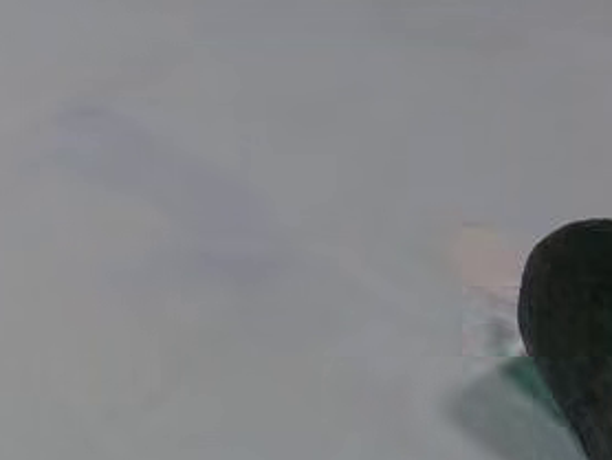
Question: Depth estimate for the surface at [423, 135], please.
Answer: around 16.1 inches

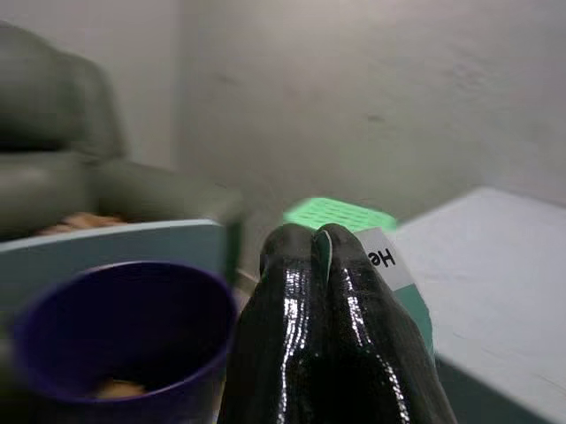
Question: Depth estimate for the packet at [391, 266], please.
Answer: around 4.5 inches

